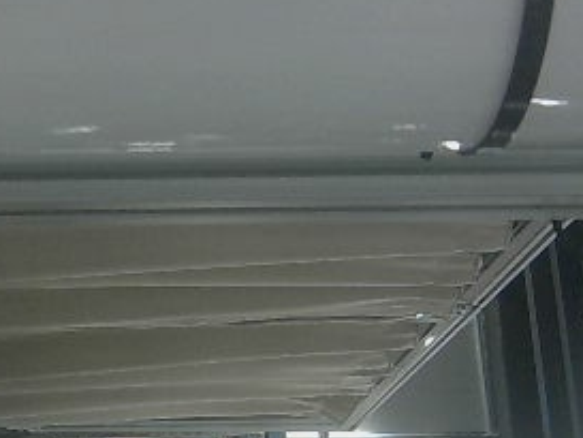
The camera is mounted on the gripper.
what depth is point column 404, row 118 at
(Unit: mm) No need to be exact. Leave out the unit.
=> 276
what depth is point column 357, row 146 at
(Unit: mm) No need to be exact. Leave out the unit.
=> 289
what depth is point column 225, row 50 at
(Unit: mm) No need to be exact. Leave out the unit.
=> 256
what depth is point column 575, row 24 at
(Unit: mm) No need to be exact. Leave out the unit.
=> 262
